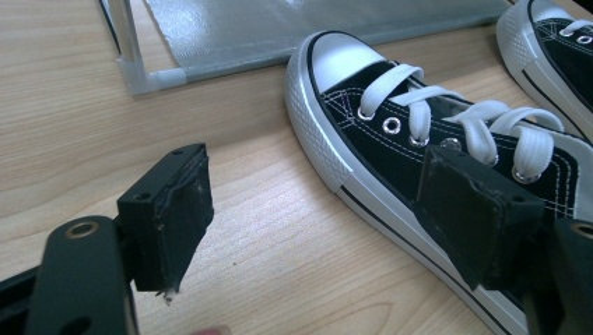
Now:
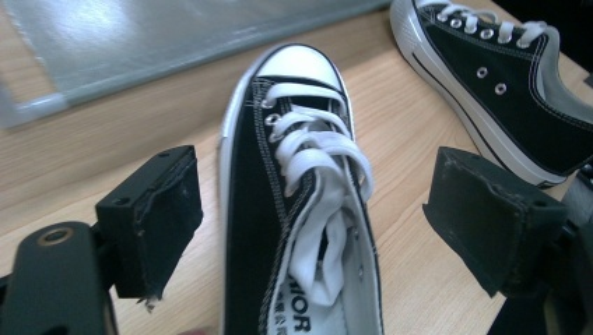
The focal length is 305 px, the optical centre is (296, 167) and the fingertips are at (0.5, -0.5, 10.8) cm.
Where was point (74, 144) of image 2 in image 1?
[188, 117]
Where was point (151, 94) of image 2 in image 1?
[258, 80]
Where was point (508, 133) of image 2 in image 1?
out of view
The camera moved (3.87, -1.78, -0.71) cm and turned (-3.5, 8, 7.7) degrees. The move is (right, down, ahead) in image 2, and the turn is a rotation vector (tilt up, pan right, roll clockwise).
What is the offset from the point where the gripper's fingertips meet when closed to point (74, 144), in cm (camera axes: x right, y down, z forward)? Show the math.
Match in image 1: (188, 117)
Lens distortion: small
Corrected for the turn = (188, 117) rotated by (3.5, -8, -7.7) degrees = (128, 113)
Parallax in x = 128 - 74 = 54 px
Pixels from centre = 128 - 296 = -168 px
Depth = (focal length * move right - pixels from centre * move ahead) / parallax = (305 * 3.87 - (-168) * (-0.71)) / 54 = (1180.35 - 119.28) / 54 = 1061.07 / 54 = 19.6 cm
Right of the camera = (x - centre x) * depth / focal length = (74 - 296) * 19.6 / 305 = -14.3 cm
Down from the camera = (y - centre y) * depth / focal length = (144 - 167) * 19.6 / 305 = -1.5 cm
Offset = (right, down, depth) - fingertips = (-14.3, -1.5, 19.6) - (0.5, -0.5, 10.8) = (-14.8, -1.0, 8.8) cm
Would the fingertips close on that exact spot? no
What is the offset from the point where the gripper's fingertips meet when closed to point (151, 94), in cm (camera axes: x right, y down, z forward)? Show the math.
Match in image 1: (258, 80)
Lens distortion: small
Corrected for the turn = (258, 80) rotated by (3.5, -8, -7.7) degrees = (199, 66)
Parallax in x = 199 - 151 = 48 px
Pixels from centre = 199 - 296 = -97 px
Depth = (focal length * move right - pixels from centre * move ahead) / parallax = (305 * 3.87 - (-97) * (-0.71)) / 48 = (1180.35 - 68.87) / 48 = 1111.48 / 48 = 23.2 cm
Right of the camera = (x - centre x) * depth / focal length = (151 - 296) * 23.2 / 305 = -11.0 cm
Down from the camera = (y - centre y) * depth / focal length = (94 - 167) * 23.2 / 305 = -5.6 cm
Offset = (right, down, depth) - fingertips = (-11.0, -5.6, 23.2) - (0.5, -0.5, 10.8) = (-11.5, -5.1, 12.4) cm
Would the fingertips close on that exact spot? no
